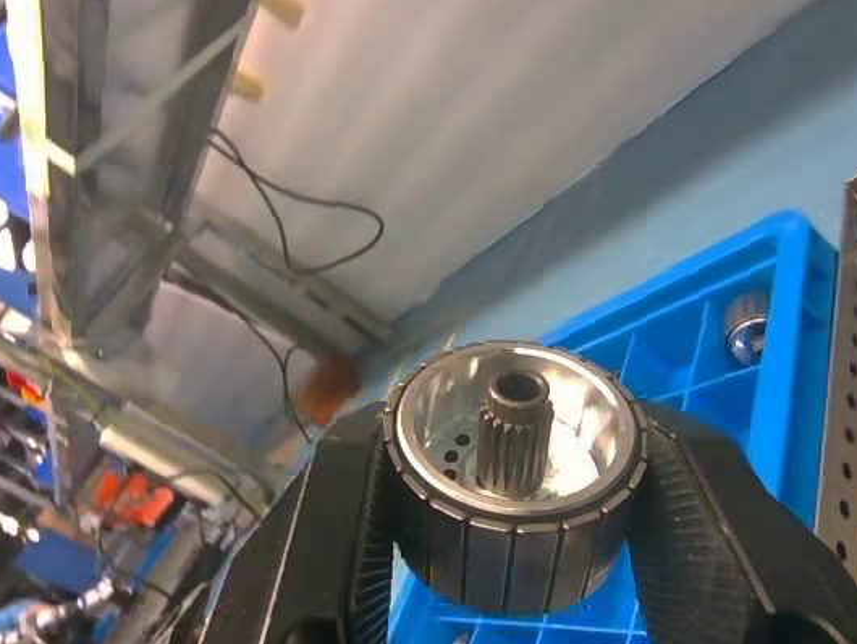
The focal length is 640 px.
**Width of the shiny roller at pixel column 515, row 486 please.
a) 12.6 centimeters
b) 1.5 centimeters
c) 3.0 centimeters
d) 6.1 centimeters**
c

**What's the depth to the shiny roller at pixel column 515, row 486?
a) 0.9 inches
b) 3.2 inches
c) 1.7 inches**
b

